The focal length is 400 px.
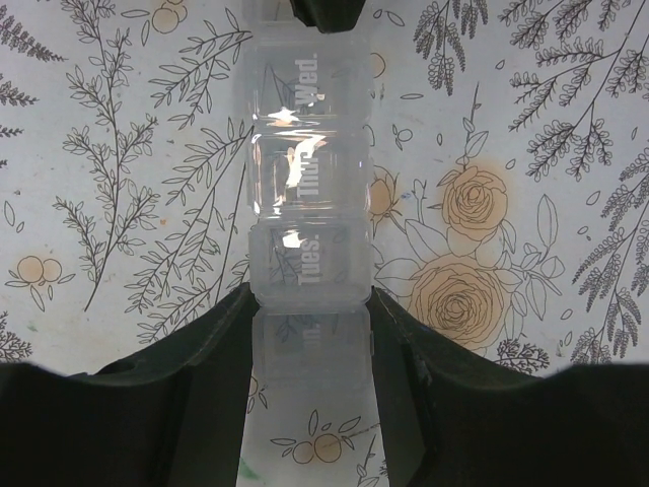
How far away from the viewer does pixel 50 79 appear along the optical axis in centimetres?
14.2

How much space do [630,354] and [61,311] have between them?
22.9cm

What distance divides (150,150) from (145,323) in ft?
0.214

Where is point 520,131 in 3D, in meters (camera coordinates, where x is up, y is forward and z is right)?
(0.044, 0.151, 0.078)

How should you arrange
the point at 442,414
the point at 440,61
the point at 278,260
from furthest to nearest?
the point at 440,61 → the point at 278,260 → the point at 442,414

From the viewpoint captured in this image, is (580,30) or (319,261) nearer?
(319,261)

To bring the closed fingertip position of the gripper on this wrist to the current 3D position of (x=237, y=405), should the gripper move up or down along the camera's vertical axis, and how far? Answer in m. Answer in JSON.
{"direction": "down", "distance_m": 0.027}

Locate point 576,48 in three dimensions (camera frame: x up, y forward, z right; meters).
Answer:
(0.076, 0.149, 0.099)

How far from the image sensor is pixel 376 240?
0.153 m

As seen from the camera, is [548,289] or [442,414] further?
[548,289]

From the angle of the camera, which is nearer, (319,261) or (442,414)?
(442,414)

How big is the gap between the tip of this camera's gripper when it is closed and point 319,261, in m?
0.026

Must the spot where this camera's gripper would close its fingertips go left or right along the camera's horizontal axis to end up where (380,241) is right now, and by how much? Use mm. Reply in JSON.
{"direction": "right", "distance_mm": 26}

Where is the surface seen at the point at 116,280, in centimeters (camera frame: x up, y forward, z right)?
(-1.3, 15.0, -7.6)

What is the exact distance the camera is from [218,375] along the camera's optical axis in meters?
0.090

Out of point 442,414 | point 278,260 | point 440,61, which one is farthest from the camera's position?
point 440,61

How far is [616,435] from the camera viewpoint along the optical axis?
0.031 meters

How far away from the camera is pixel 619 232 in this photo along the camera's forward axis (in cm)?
15.7

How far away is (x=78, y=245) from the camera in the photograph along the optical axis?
0.148 metres

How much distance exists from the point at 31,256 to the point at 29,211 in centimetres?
1.7

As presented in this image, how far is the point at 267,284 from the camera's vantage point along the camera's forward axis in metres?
0.126

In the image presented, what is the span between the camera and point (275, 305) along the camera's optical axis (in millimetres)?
126

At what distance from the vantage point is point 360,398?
6.27 inches

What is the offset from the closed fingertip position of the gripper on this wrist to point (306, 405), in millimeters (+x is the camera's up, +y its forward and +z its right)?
(-45, 9, -3)

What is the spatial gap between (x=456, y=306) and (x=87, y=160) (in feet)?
0.496

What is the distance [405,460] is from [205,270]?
0.098 m

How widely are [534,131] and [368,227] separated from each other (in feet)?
0.246
